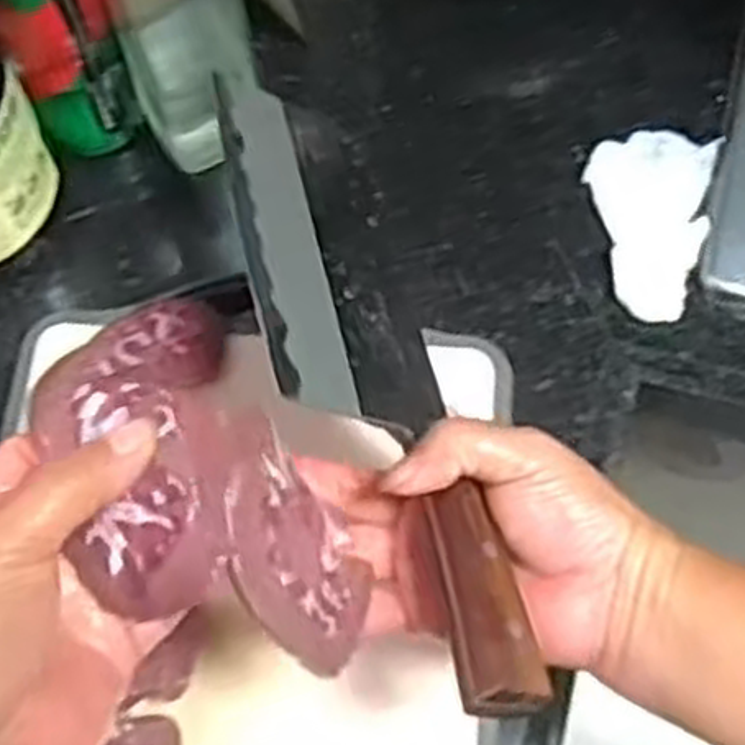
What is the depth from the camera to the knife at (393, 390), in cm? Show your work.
Opposite edges: (220, 129), (550, 700)
True span parallel to the image plane ~ 24.8 cm
Apparent span = sqrt((550 - 220)**2 + (700 - 129)**2) = 660 px
Focal length ~ 1200 px
Depth = focal length * true span / apparent span = 1200 * 24.8 / 660 = 45.1 cm
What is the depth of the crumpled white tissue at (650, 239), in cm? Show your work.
Opposite edges: (650, 130), (650, 324)
True span parallel to the image plane ~ 10.0 cm
Apparent span = 324 - 130 = 194 px
Depth = focal length * true span / apparent span = 1200 * 10.0 / 194 = 61.9 cm
